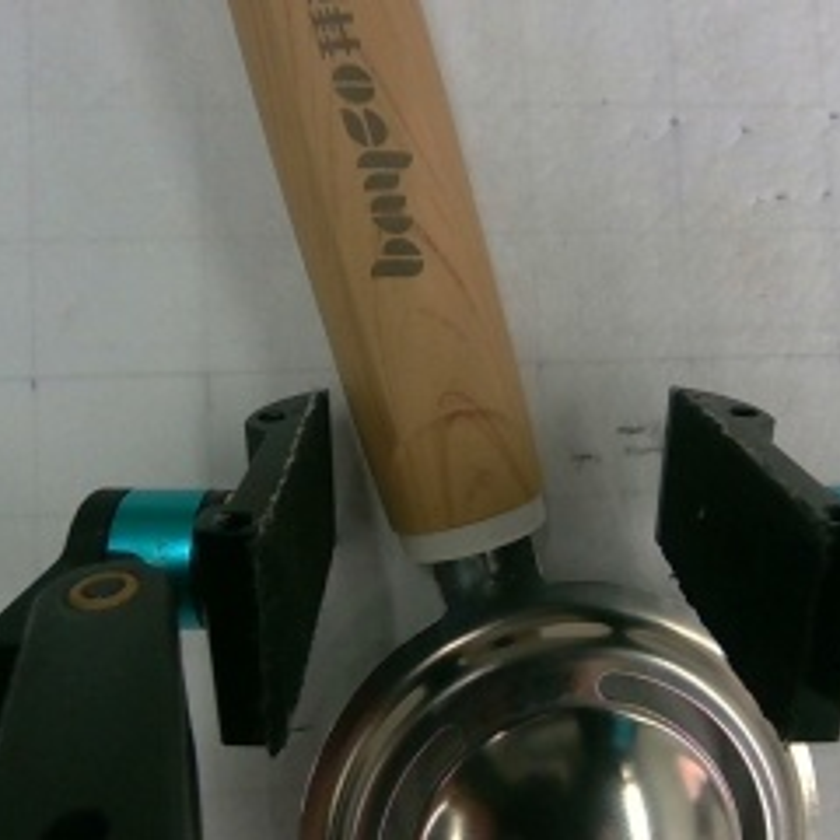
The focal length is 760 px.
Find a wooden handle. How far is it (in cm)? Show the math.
Location: (341, 57)
Edge pixels: (315, 288), (480, 242)
Size in the image = sqrt((480 - 315)**2 + (288 - 242)**2) = 171 px
True size ~ 2.1 cm
Distance from the camera = focal length * true size / size in the image = 760 * 2.1 / 171 = 9.3 cm
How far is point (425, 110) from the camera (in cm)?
9.3
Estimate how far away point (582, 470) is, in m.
0.11
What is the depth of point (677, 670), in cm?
9.5
